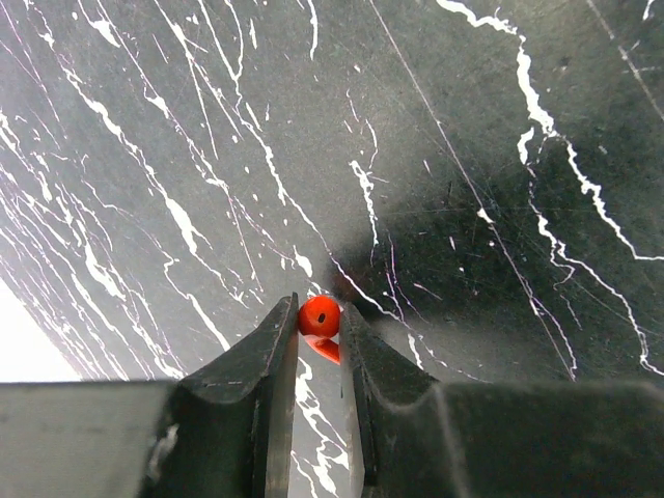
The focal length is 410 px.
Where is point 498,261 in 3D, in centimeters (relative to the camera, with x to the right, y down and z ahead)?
(4.7, 0.3, 10.8)

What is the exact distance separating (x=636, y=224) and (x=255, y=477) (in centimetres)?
9.1

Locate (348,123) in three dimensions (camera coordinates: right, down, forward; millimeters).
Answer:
(7, -36, 114)

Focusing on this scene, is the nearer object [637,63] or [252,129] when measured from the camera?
[637,63]

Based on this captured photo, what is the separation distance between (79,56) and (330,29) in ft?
0.414

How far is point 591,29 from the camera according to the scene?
76 millimetres

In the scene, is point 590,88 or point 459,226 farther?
point 459,226

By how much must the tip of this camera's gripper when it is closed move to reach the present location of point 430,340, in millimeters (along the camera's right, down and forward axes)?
(37, 11, -14)

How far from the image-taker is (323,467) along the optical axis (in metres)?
0.224

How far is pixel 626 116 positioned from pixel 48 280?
406 mm

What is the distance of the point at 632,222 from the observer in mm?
87

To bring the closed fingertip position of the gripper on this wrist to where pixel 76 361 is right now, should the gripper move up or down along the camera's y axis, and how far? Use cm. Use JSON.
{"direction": "down", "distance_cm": 10.0}

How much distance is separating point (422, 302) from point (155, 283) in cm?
16.4

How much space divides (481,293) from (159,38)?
13.5cm

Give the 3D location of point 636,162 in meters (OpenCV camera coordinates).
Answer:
(0.063, -0.018, 0.081)

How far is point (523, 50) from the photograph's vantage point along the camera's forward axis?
0.083 meters

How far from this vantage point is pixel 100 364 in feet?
1.261

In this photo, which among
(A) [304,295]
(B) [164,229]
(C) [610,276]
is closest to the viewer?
(C) [610,276]

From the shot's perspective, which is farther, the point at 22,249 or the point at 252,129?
the point at 22,249

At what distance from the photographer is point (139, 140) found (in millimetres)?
174

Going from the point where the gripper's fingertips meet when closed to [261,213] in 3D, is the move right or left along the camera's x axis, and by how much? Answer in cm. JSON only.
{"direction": "left", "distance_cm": 2.1}

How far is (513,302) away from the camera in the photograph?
0.112 meters

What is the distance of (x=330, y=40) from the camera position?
0.105 m

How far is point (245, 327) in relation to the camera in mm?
199

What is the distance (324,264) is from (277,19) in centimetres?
7.8

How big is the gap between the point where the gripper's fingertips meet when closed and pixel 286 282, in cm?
2.0

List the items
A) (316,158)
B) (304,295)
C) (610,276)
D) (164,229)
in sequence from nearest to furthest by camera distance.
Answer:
(610,276), (316,158), (304,295), (164,229)
